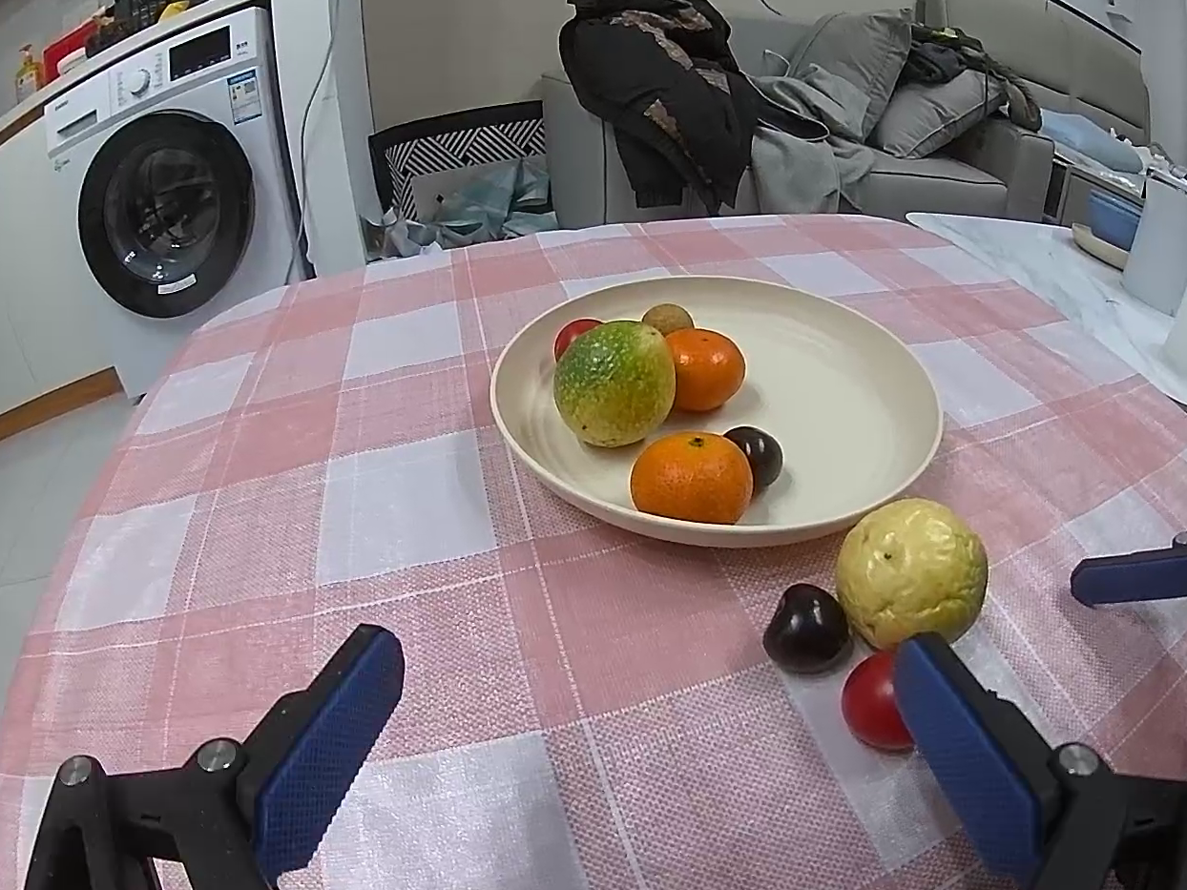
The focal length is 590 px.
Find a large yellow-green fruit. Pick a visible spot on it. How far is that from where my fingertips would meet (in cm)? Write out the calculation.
Where the fingertips would meet: at (645, 612), depth ≈ 13.1 cm
Large yellow-green fruit: at (616, 381), depth ≈ 21.4 cm
Forward = object depth − fingertip depth = 21.4 − 13.1 = 8.3 cm
Right of the fingertips ≈ -1.1 cm
Down from the fingertips ≈ -6.3 cm
Total distance = √(forward² + right² + down²) = √(8.3² + (-1.1)² + (-6.3)²) = 10.5 cm
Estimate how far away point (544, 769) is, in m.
0.145
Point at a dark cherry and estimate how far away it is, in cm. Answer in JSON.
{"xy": [807, 635], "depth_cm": 15.7}
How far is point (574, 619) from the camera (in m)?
0.185
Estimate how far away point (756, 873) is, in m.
0.121
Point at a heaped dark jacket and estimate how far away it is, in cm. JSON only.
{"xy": [649, 62], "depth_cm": 87.8}
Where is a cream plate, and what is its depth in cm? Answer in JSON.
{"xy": [850, 407], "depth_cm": 26.9}
